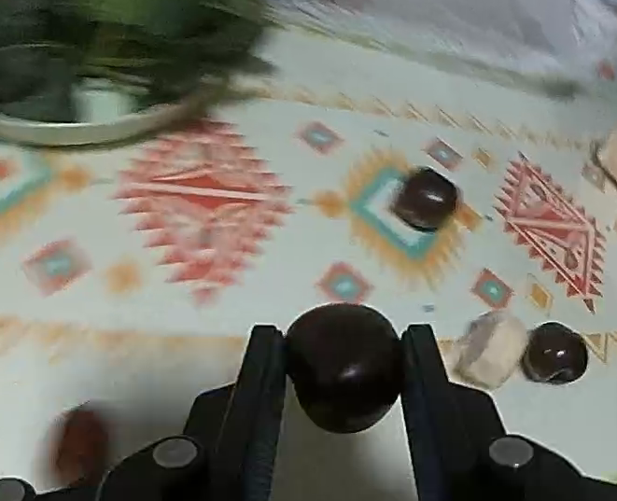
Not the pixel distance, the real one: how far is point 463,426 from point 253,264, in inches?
approximately 6.0 in
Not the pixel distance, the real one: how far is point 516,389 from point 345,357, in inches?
approximately 5.5 in
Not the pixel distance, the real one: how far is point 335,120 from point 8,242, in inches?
approximately 7.0 in
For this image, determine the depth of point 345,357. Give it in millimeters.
approximately 115 mm
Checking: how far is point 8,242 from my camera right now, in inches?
approximately 8.0 in
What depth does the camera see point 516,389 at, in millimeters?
approximately 224 mm
